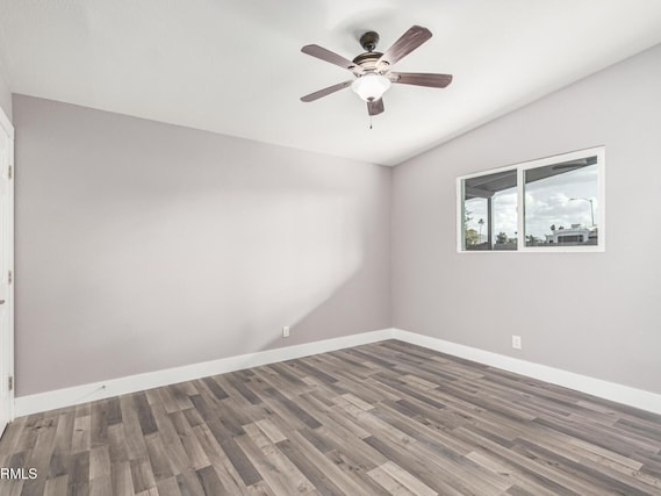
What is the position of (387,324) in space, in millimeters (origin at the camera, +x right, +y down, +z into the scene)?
(848, 1144, 5206)

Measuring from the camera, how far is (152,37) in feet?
7.49

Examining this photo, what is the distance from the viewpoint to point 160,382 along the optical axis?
335 cm

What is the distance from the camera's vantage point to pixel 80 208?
3017mm

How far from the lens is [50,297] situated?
2872mm

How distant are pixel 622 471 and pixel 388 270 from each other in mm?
3431

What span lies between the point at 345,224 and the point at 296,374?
2076mm

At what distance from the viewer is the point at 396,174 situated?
5247 millimetres

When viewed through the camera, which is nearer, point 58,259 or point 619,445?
point 619,445

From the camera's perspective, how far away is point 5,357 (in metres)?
2.56

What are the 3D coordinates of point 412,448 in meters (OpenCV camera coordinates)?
(0.55, 1.33, 2.31)

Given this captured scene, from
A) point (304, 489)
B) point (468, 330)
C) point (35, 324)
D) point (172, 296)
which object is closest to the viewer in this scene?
point (304, 489)

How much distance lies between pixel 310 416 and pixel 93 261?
2.31 metres

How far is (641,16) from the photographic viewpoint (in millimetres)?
2565

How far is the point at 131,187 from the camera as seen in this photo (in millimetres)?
3243

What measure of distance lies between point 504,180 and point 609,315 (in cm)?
168

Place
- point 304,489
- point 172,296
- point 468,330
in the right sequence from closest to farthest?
1. point 304,489
2. point 172,296
3. point 468,330

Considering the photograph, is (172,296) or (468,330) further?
(468,330)

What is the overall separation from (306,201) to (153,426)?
2848mm

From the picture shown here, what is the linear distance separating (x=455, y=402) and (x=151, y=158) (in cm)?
359

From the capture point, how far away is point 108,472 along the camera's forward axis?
2058mm

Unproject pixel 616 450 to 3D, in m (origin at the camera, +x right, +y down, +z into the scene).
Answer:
(1.88, 1.33, 2.32)
